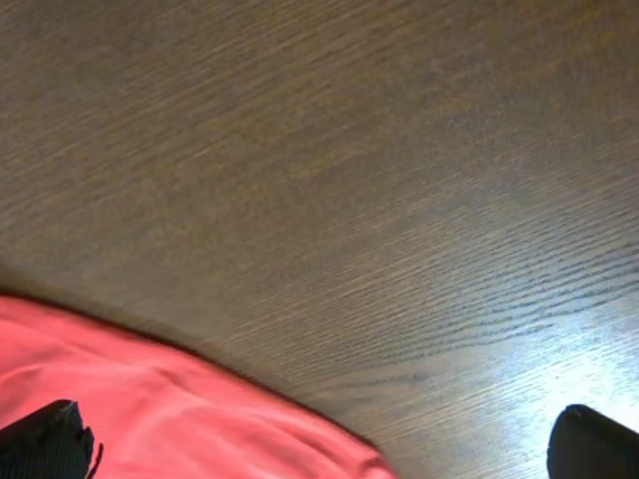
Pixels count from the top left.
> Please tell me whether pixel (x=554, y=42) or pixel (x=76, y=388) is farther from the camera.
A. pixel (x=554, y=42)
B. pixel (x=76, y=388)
B
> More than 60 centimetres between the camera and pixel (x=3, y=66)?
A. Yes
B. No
B
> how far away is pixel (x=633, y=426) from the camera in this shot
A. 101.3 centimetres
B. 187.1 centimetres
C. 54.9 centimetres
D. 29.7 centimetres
D
